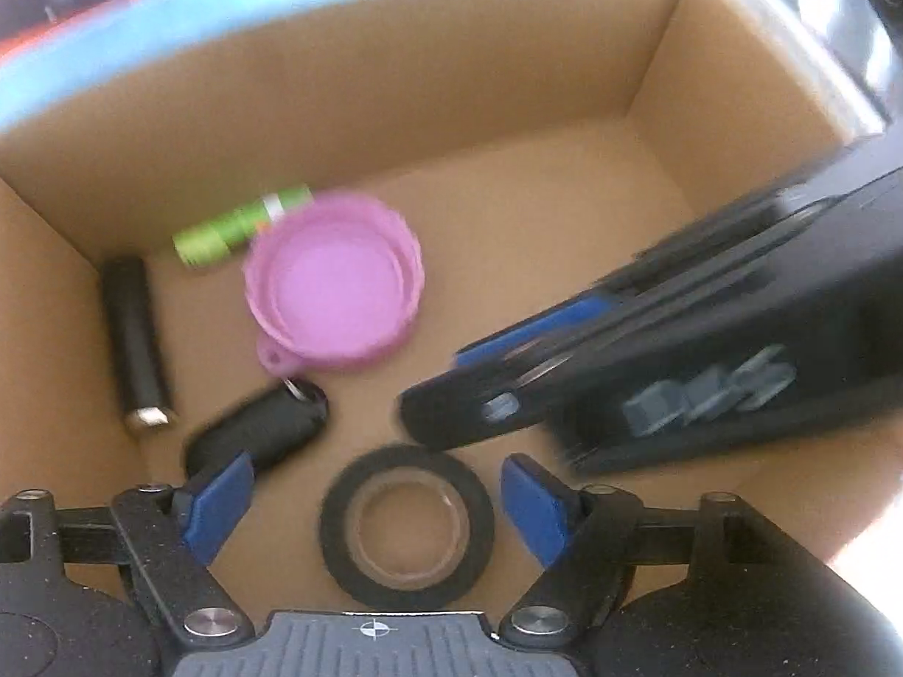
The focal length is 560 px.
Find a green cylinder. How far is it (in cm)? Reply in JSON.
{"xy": [239, 226], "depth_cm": 22.1}
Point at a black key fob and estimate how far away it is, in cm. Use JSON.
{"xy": [257, 428], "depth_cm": 19.3}
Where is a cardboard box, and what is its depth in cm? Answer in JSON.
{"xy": [301, 66], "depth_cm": 16.7}
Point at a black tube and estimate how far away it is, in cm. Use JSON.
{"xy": [137, 344], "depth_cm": 20.4}
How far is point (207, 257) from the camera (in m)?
0.220
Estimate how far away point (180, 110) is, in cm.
16.4
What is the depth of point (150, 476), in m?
0.196
